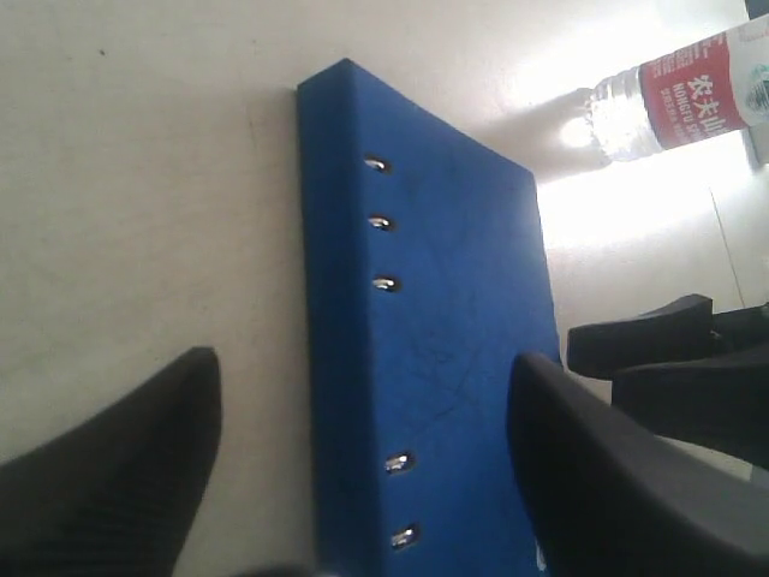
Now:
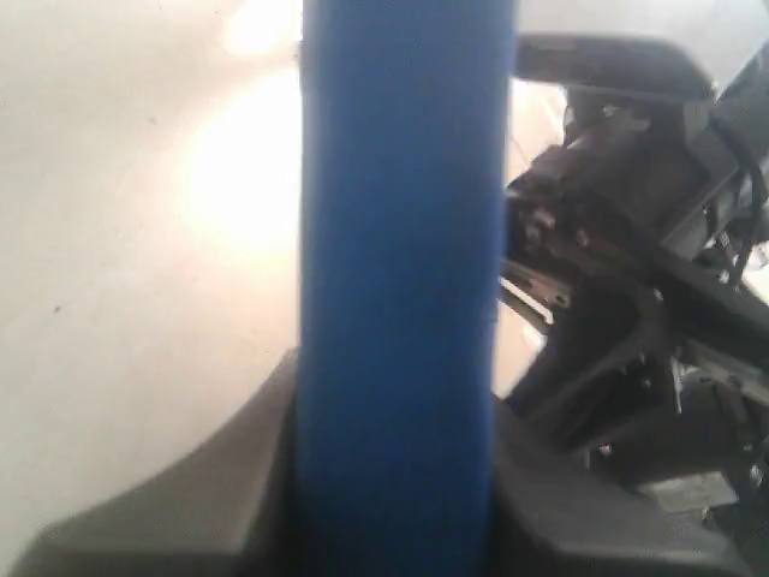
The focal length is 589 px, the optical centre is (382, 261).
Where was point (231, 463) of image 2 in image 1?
on the gripper
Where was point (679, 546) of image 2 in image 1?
on the gripper
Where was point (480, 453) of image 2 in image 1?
on the gripper
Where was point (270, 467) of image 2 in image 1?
on the gripper
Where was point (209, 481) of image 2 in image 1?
on the gripper
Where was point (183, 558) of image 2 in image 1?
on the gripper
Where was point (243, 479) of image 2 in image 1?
on the gripper
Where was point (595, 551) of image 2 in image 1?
on the gripper
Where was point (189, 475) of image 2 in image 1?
on the gripper
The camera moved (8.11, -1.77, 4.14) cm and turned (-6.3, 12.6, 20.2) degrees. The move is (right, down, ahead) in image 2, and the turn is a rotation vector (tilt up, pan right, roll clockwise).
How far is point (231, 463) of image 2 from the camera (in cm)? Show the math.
Same point in image 1: it moves with the camera, so can't triangulate
Depth by eye ≈ 7.4 cm
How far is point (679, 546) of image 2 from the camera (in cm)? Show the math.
Same point in image 1: it moves with the camera, so can't triangulate
Depth by eye ≈ 5.5 cm
